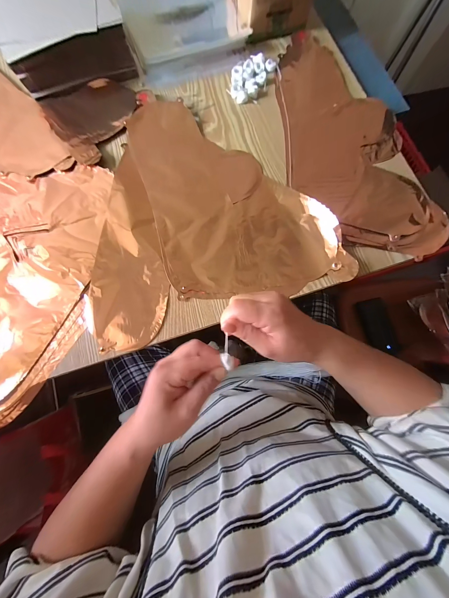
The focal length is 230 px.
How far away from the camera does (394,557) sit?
15.4 centimetres

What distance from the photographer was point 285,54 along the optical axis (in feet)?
1.498

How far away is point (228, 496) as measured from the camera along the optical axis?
22.1cm

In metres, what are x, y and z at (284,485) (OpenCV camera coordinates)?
(0.058, 0.180, 0.218)

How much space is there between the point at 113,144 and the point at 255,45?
36.4 centimetres

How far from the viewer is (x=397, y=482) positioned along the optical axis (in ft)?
0.671

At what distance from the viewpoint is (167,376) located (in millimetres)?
221

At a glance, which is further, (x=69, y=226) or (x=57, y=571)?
(x=69, y=226)

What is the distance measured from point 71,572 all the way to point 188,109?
637mm

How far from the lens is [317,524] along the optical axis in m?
0.183

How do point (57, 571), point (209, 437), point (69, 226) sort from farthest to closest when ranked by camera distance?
point (69, 226) → point (209, 437) → point (57, 571)

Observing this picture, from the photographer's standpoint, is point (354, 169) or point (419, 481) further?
point (354, 169)

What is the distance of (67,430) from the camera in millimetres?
708

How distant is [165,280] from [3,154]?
1.249 ft

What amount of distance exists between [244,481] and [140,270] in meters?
0.301

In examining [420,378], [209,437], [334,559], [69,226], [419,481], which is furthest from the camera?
[69,226]

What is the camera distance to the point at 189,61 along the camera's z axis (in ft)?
1.491

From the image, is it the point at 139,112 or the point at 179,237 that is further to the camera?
the point at 139,112

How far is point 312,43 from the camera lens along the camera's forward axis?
456 mm

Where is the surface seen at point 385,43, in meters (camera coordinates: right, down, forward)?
(0.623, -0.986, 0.871)

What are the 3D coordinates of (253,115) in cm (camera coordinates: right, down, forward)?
(5.5, -34.7, 42.6)

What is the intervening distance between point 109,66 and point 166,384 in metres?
0.734

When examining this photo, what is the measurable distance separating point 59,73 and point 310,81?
0.514m
